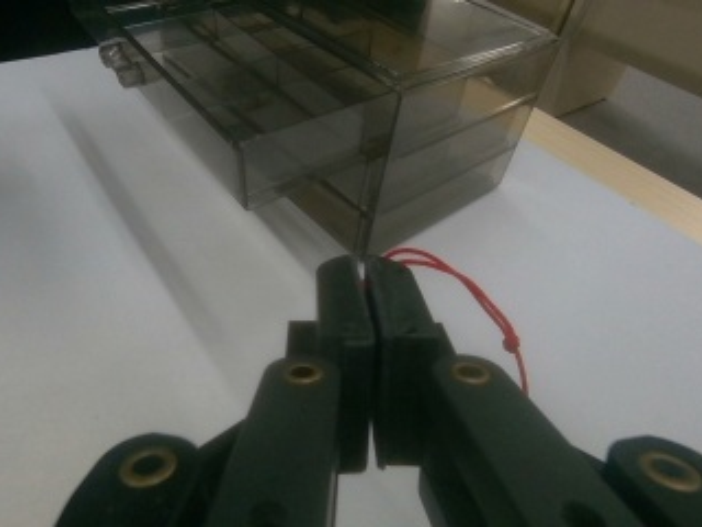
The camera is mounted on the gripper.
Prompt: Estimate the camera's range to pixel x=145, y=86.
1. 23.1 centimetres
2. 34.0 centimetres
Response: 1. 23.1 centimetres

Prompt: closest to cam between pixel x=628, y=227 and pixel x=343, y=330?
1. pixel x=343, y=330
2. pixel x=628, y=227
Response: 1. pixel x=343, y=330

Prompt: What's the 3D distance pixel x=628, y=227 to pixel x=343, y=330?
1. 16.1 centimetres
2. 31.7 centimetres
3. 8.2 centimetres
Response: 2. 31.7 centimetres

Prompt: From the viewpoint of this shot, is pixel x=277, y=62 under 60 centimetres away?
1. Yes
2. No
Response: 1. Yes

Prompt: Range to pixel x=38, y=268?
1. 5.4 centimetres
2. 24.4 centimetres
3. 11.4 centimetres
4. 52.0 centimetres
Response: 2. 24.4 centimetres

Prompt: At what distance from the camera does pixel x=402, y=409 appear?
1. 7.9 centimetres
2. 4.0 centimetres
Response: 1. 7.9 centimetres

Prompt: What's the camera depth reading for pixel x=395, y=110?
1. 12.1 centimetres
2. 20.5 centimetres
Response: 2. 20.5 centimetres

